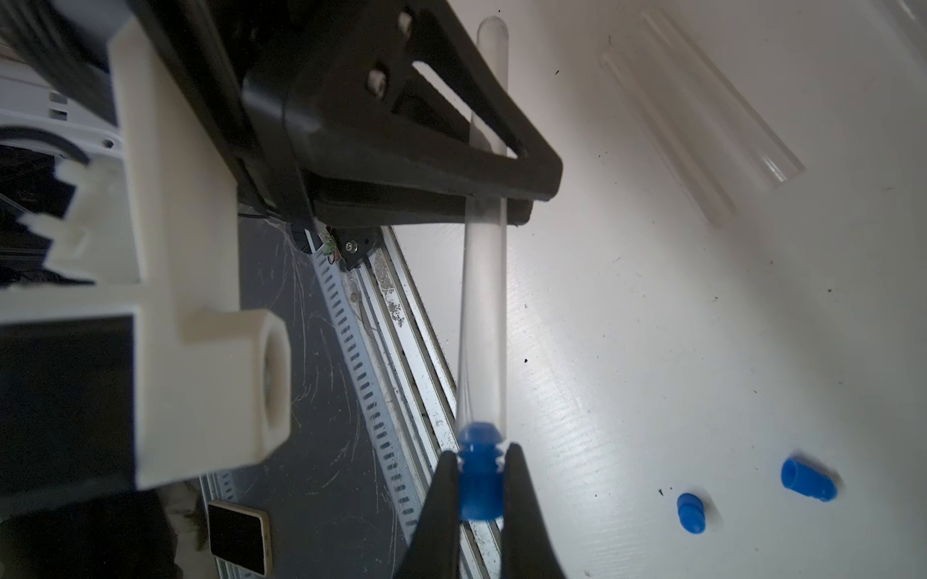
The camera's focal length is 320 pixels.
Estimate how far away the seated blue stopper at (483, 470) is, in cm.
8.6
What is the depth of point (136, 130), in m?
0.064
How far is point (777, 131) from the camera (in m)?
0.200
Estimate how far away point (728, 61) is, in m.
0.211
